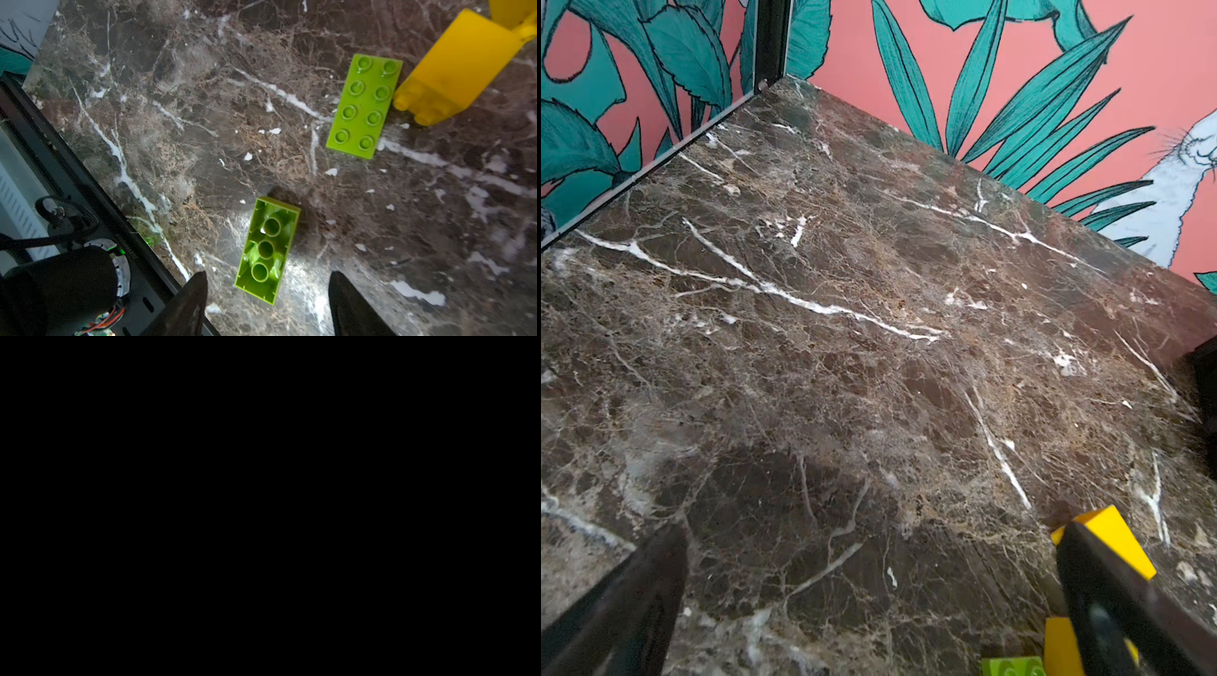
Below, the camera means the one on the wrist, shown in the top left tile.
The axial distance from the jaws to the upturned green brick at (267, 250) is 3.7 cm.
Reaching the yellow brick at (456, 67) means the fingers travel 10.0 cm to the right, 9.0 cm up and 4.8 cm forward.
The horizontal offset in the image from the tool tip to the upturned green brick at (267, 250) is 0.2 cm to the right.
